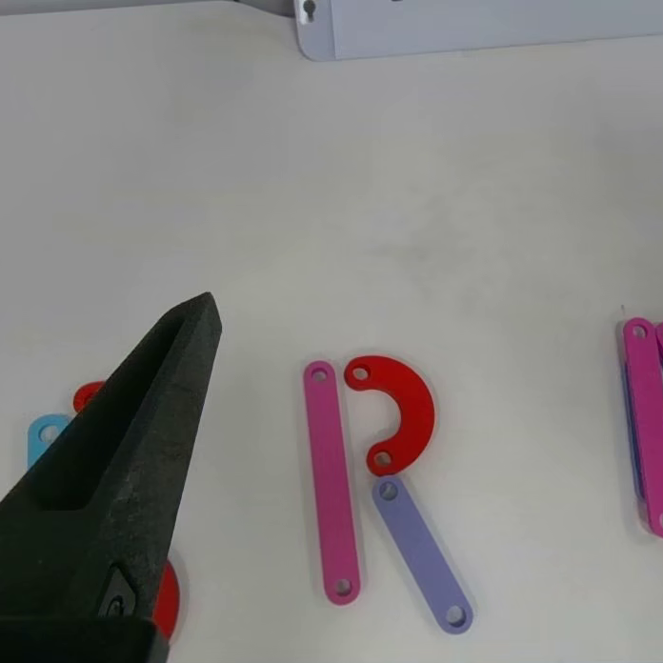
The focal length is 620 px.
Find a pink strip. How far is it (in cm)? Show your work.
Position in the image: (331, 481)
Edges: (319, 360), (344, 605)
Size in pixels = √((344 - 319)² + (605 - 360)²) = 246 px
Physical size ≈ 13.0 cm
Depth = focal length × physical size / size in pixels = 620 × 13.0 / 246 = 32.8 cm
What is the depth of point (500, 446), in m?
0.35
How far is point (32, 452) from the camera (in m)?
0.31
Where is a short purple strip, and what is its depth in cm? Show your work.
Position in the image: (420, 553)
Edges: (380, 478), (464, 632)
Size in pixels = √((464 - 380)² + (632 - 478)²) = 175 px
Physical size ≈ 8.8 cm
Depth = focal length × physical size / size in pixels = 620 × 8.8 / 175 = 31.2 cm
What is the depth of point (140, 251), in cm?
37.2
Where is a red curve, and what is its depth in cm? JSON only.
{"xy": [420, 411], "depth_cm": 34.6}
